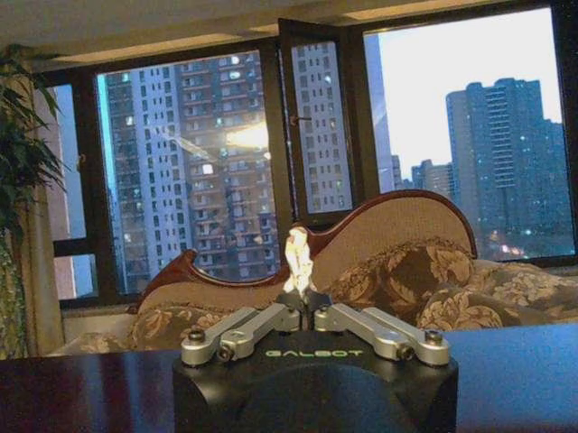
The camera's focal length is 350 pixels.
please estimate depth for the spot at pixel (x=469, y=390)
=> The spot at pixel (x=469, y=390) sits about 334 millimeters away.
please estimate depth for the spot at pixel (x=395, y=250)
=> The spot at pixel (x=395, y=250) sits about 1366 millimeters away.
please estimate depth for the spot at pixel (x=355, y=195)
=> The spot at pixel (x=355, y=195) sits about 2366 millimeters away.
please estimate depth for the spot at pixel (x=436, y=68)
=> The spot at pixel (x=436, y=68) sits about 2343 millimeters away.
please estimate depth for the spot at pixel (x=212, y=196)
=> The spot at pixel (x=212, y=196) sits about 2502 millimeters away.
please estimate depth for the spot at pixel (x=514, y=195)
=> The spot at pixel (x=514, y=195) sits about 2331 millimeters away.
